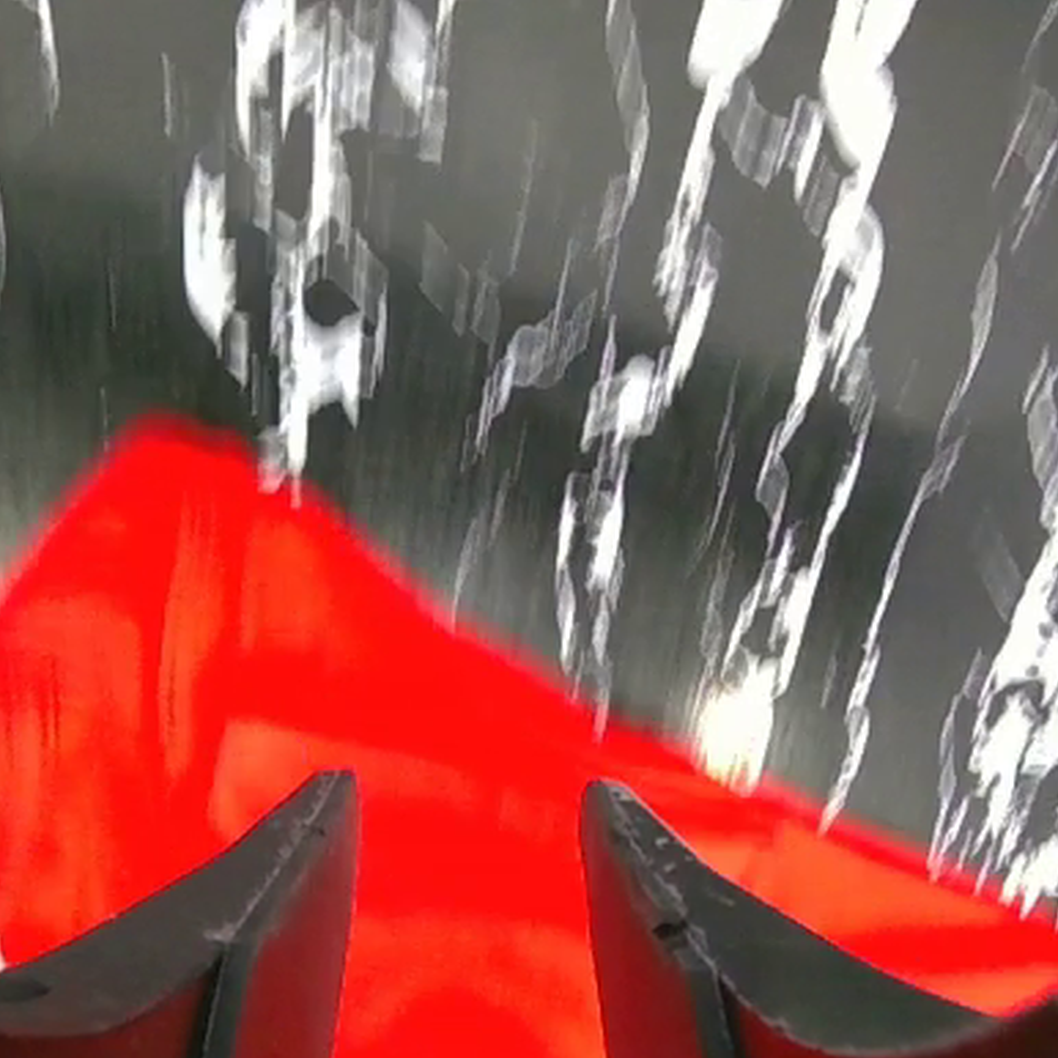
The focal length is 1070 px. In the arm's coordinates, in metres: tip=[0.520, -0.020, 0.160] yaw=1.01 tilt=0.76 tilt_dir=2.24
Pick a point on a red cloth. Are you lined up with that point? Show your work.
Red cloth: pixel (198, 642)
Where the gripper would land if it went straight down: (310, 654)
Error right in the image ≈ -0.029 m
Error up in the image ≈ 0.004 m
Image right, in the arm's axes = (cos(yaw), sin(yaw)) = (cos(1.01), sin(1.01)) = (0.532, 0.847)
Image up, in the arm's axes = (-sin(yaw), cos(yaw)) = (-0.847, 0.532)
Move = error right * image right + error up * image up = -0.029 * (0.532, 0.847) + 0.004 * (-0.847, 0.532) = (-0.019, -0.022) m
New position = tip + move = (0.520, -0.020) + (-0.019, -0.022) = (0.501, -0.042) m
Length of the move = sqrt((-0.019)^2 + (-0.022)^2) = 0.029 m
Lined up (within 0.02 m)? 0.029 >= 0.02, so no
